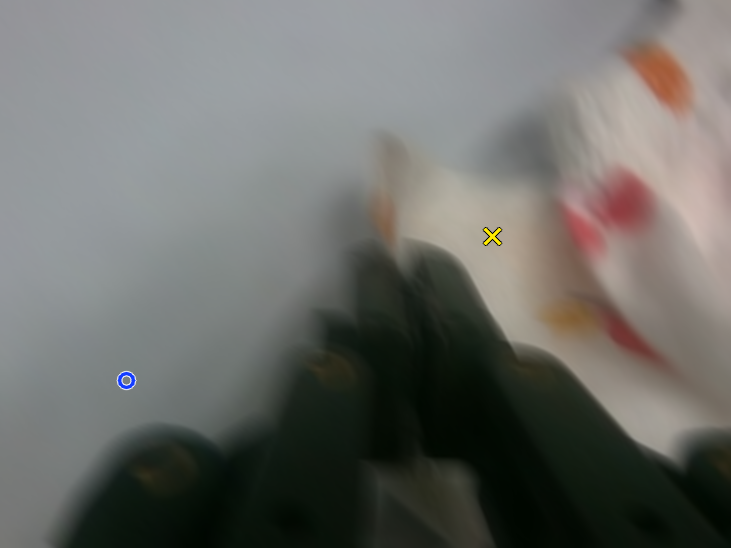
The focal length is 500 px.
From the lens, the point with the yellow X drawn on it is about 0.12 meters away.
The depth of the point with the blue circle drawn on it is 0.11 meters.
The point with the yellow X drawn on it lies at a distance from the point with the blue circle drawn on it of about 0.09 meters.
